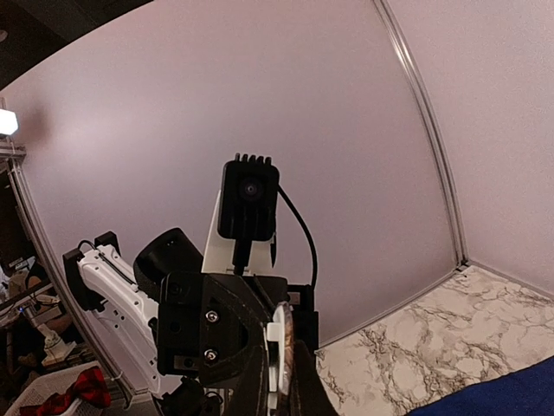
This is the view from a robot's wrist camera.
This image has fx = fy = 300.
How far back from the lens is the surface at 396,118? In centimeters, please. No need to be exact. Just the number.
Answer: 69
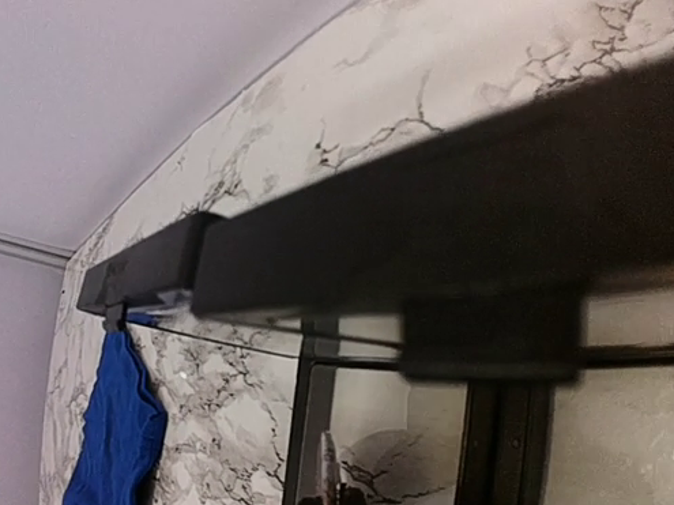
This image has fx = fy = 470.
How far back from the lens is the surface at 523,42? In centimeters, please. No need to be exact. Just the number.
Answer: 12
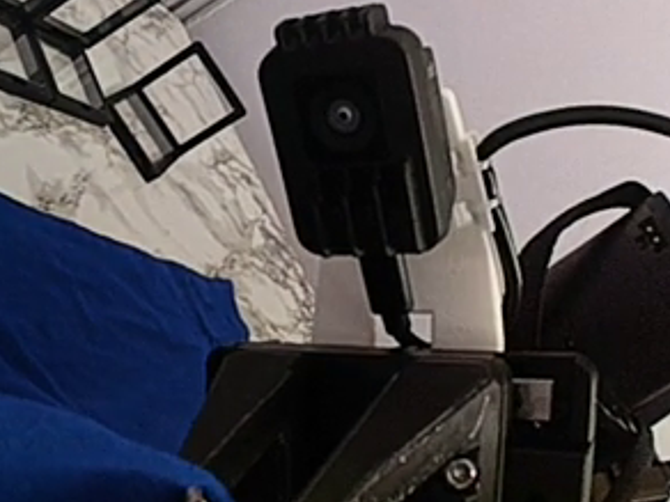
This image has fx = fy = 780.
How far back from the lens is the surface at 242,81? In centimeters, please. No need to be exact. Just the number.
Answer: 89
